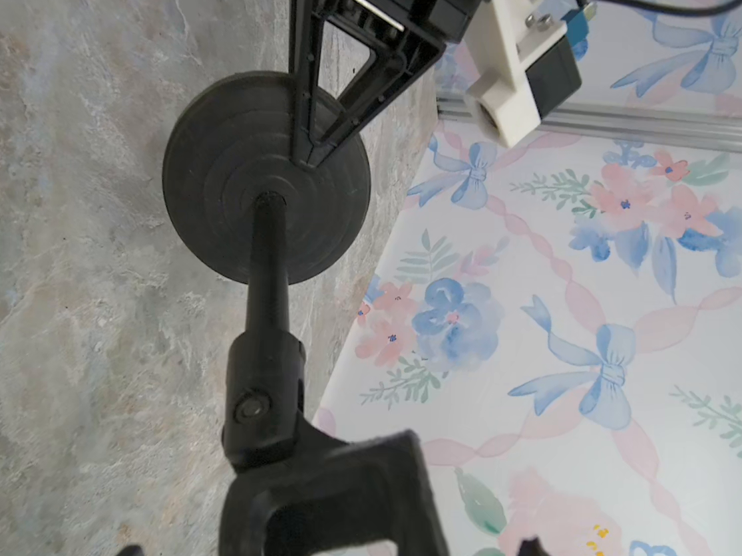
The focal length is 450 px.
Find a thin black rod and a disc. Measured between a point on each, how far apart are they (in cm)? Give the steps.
Thin black rod: at (267, 278), depth ≈ 17.2 cm
Disc: at (227, 161), depth ≈ 22.3 cm
Offset across the image ≈ 6.4 cm
Depth offset = 22.3 - 17.2 = 5.1 cm
Distance = √(offset across the image² + depth offset²) = √(6.4² + 5.1²) = 8.2 cm
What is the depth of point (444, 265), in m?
0.750
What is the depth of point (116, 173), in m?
0.283
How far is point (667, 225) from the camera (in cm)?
67.1
